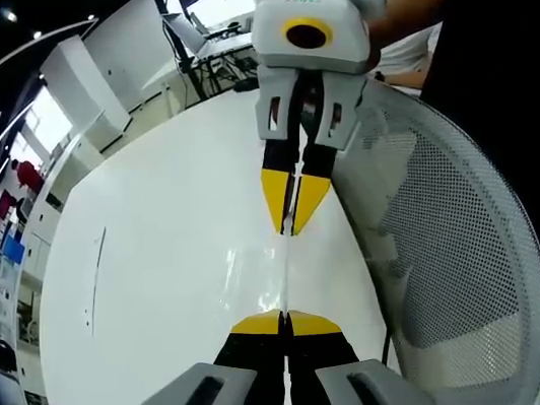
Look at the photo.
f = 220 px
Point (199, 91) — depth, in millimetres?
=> Its depth is about 828 mm.
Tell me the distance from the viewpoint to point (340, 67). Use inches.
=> I'd say 4.7 in.
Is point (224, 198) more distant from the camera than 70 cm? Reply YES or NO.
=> NO
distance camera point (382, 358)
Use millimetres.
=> 175 mm, roughly.
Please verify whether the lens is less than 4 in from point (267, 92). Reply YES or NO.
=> NO
